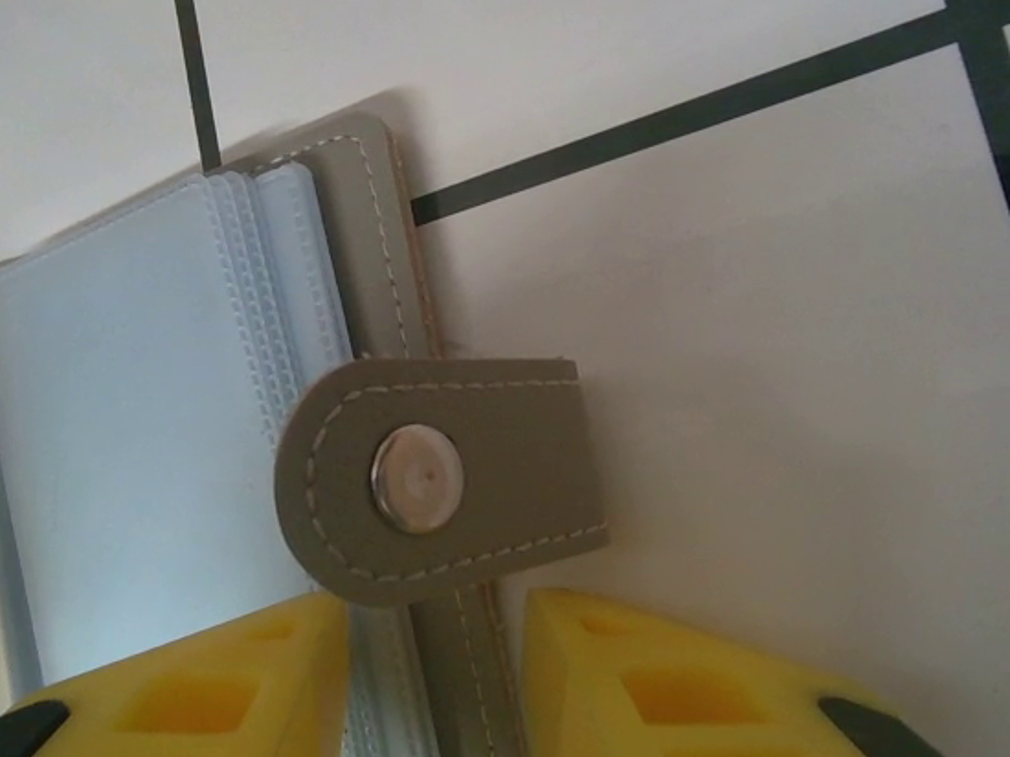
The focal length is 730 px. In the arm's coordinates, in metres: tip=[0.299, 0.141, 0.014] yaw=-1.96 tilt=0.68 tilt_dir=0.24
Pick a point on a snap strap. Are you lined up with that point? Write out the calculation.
Snap strap: pixel (441, 484)
Going straight down, the gripper lands at: (438, 628)
Error right in the image ≈ 0.014 m
Error up in the image ≈ 0.021 m
Image right, in the arm's axes = (cos(yaw), sin(yaw)) = (cos(-1.96), sin(-1.96)) = (-0.379, -0.925)
Image up, in the arm's axes = (-sin(yaw), cos(yaw)) = (0.925, -0.379)
Move = error right × image right + error up × image up = 0.014 × (-0.379, -0.925) + 0.021 × (0.925, -0.379) = (0.014, -0.021) m
Target = tip + move = (0.299, 0.141) + (0.014, -0.021) = (0.313, 0.120) m
Distance to move = √(0.014² + (-0.021)²) = 0.025 m
Lined up (within 0.02 m)? 0.025 ≥ 0.02, so no
